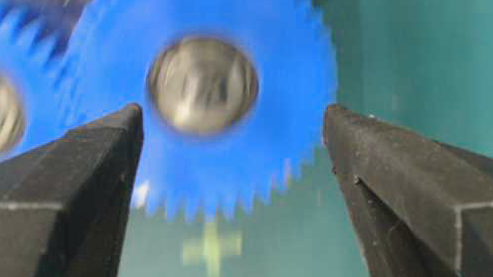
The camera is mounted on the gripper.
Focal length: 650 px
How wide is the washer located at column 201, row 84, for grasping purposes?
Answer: My estimate is 3.2 cm.
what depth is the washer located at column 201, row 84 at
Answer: 18.4 cm from the camera.
